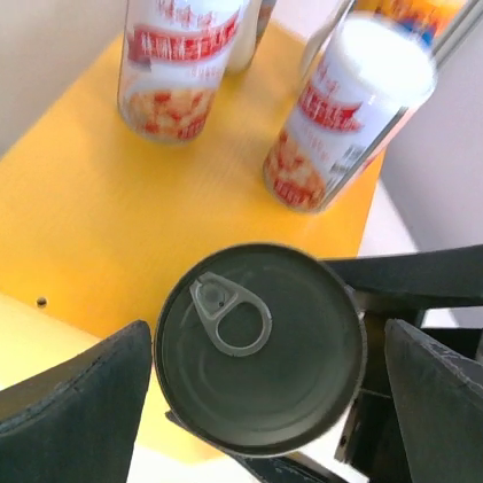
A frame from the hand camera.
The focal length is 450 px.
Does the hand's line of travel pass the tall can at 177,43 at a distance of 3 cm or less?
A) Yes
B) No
B)
